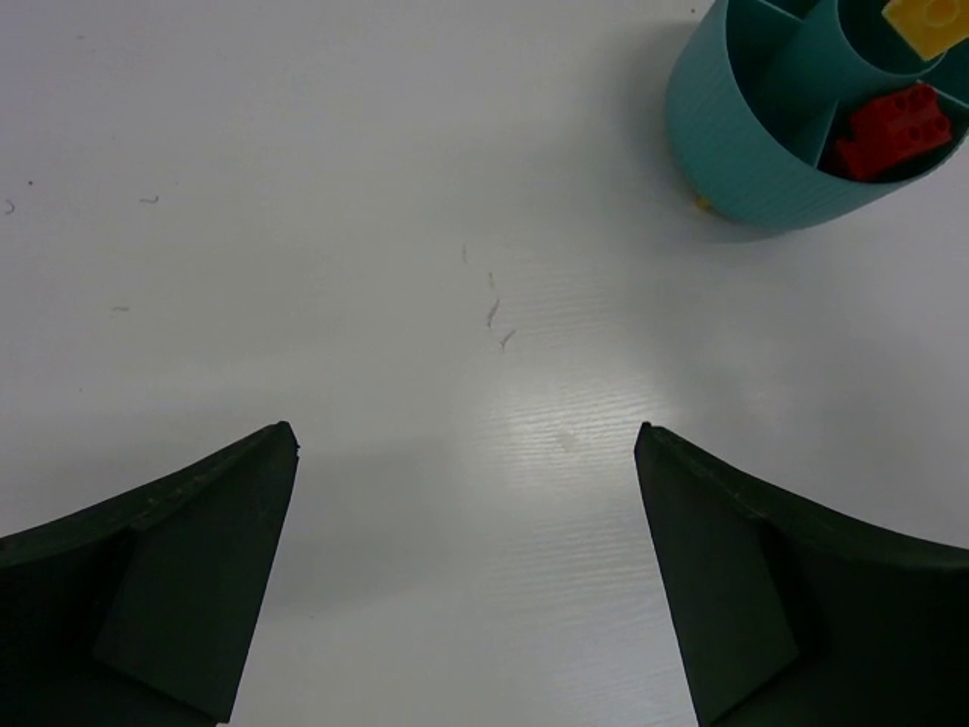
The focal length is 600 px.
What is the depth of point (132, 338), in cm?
32.7
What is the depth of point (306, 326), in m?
0.34
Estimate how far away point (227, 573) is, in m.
0.11
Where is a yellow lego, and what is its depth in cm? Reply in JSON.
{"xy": [933, 26], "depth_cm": 25.8}
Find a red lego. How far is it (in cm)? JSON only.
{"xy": [897, 127], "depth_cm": 28.5}
